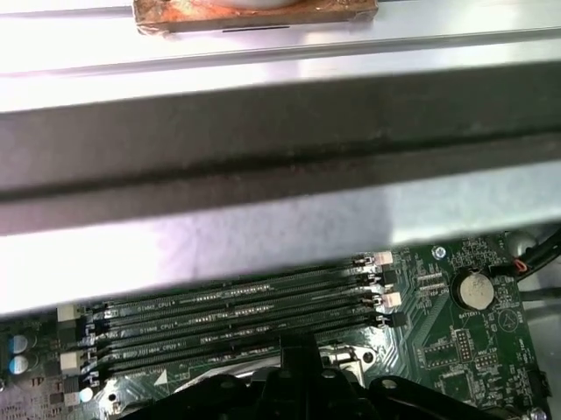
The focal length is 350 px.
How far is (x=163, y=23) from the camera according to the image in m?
0.21

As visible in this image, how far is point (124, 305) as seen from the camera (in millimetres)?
168

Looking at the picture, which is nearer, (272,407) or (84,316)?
(272,407)

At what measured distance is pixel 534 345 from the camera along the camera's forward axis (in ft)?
0.68

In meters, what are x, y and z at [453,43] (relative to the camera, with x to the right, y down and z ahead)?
(0.123, -0.120, 0.242)

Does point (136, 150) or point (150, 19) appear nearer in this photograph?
point (136, 150)

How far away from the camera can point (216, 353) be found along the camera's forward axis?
170mm

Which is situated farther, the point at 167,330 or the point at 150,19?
the point at 150,19

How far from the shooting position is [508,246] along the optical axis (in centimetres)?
21.6

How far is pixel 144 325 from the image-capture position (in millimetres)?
168

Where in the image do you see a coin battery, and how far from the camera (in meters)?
(474, 289), 0.187 meters

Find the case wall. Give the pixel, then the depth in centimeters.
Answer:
(280, 148), 3.4 centimeters

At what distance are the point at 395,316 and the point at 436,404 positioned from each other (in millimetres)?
84

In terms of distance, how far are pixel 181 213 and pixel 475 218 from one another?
1.21 inches

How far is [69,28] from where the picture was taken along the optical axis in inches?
8.27

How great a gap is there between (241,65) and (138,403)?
0.649 feet

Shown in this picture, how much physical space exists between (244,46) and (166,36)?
4.9 centimetres

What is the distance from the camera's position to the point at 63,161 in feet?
0.10

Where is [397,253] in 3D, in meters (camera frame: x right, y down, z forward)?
(0.065, 0.022, 0.191)
